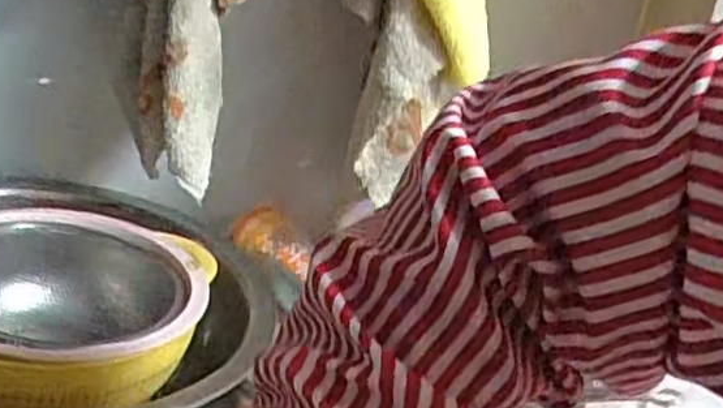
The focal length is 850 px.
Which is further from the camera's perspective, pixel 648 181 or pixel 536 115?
pixel 536 115

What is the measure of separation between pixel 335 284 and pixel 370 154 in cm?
37.3

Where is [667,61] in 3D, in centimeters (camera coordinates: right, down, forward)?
(10.5, -4.9, 30.3)

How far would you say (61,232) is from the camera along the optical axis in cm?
70.5

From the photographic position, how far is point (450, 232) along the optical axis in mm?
304

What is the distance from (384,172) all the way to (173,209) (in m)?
0.207

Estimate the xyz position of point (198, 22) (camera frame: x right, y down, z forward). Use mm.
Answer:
(-124, -138, 647)

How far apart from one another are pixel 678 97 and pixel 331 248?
5.43 inches

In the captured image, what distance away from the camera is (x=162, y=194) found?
0.774 m

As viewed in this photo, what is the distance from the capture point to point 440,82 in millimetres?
686

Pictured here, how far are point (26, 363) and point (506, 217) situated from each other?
36.4 centimetres

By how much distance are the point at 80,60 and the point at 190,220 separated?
208 mm

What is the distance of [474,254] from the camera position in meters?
0.305

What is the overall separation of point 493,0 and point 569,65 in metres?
0.403

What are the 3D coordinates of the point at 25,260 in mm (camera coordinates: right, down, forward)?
(-272, 45, 673)

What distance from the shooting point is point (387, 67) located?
2.158 feet

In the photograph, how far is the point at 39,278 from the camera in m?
0.674

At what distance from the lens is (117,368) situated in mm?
565

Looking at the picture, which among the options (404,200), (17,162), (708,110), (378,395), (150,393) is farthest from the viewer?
(17,162)

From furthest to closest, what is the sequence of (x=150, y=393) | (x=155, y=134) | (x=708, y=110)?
(x=155, y=134), (x=150, y=393), (x=708, y=110)

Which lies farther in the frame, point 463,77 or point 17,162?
point 17,162

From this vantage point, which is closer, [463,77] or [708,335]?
[708,335]

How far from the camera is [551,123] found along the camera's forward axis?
304 mm
